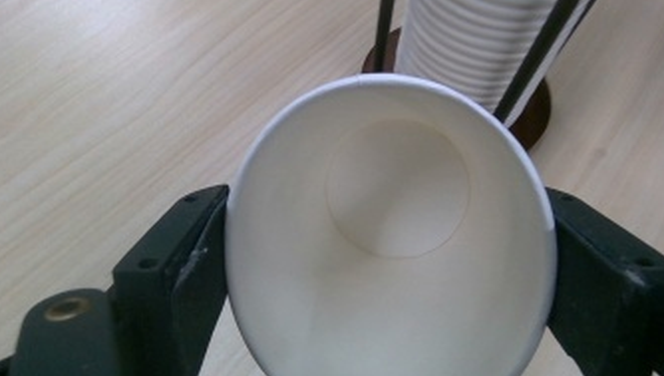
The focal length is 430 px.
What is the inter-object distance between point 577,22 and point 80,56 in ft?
0.87

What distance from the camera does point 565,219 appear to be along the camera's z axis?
3.19 inches

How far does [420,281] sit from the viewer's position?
11.3 centimetres

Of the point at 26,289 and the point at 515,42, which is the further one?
the point at 26,289

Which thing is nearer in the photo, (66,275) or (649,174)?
(66,275)

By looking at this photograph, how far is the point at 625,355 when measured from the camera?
0.07 meters

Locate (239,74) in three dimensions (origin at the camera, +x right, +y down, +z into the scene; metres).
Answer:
(-0.055, -0.067, 0.254)

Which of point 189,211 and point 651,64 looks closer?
point 189,211

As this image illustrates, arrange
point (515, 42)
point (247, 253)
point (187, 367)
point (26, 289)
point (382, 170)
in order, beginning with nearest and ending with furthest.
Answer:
1. point (187, 367)
2. point (247, 253)
3. point (382, 170)
4. point (515, 42)
5. point (26, 289)

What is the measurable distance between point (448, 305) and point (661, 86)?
0.840 feet

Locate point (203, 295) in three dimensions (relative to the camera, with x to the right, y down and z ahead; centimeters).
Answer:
(-2.4, 2.0, 7.9)

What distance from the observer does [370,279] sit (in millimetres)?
116

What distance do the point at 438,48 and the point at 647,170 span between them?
0.482ft

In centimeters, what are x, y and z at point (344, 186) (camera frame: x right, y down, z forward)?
(0.4, -0.1, 12.0)

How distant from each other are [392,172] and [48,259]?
0.577 feet

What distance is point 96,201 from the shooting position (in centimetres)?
21.5

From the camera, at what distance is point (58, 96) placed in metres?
0.24

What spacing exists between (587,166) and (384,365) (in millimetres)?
198

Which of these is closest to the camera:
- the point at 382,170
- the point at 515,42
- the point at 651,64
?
the point at 382,170

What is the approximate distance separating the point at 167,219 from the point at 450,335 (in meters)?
0.06

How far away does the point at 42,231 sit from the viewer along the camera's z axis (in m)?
0.21

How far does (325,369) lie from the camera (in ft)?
0.30

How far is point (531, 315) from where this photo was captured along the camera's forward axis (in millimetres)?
82
